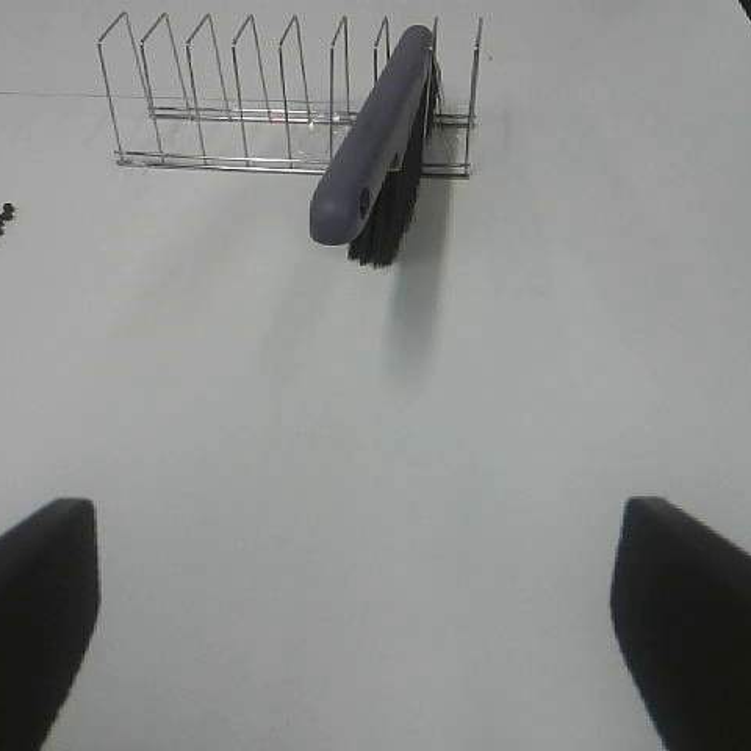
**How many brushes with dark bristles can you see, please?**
There is one brush with dark bristles.

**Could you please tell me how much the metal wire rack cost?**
I'm sorry, but I can't tell the rack's price from a photo.

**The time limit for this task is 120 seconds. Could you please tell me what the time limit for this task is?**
The time limit is 120 seconds.

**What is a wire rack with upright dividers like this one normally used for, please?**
It is normally used for holding plates or similar flat items upright.

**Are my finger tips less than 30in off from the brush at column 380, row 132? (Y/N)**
Y.

